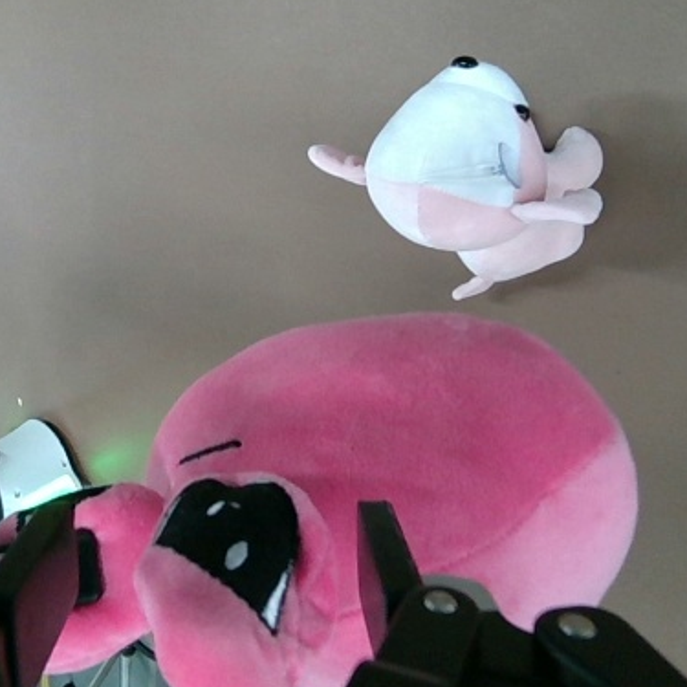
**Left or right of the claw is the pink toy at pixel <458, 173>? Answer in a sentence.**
The pink toy at pixel <458, 173> lies to the gripper's right.

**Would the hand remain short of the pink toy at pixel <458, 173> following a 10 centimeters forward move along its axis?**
yes

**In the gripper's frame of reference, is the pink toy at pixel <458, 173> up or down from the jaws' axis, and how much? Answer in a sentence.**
The up/down move of the end effector in its own frame that lines it up with the pink toy at pixel <458, 173> is 8.7 centimeters up.

